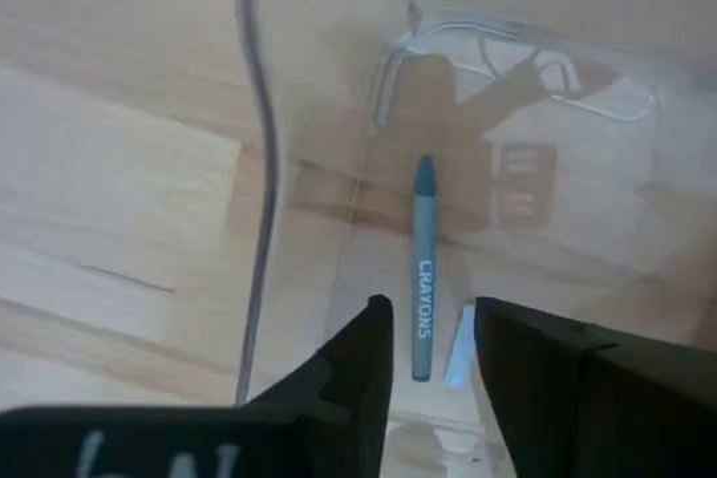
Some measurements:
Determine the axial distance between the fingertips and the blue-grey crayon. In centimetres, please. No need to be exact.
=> Estimated 5 centimetres.
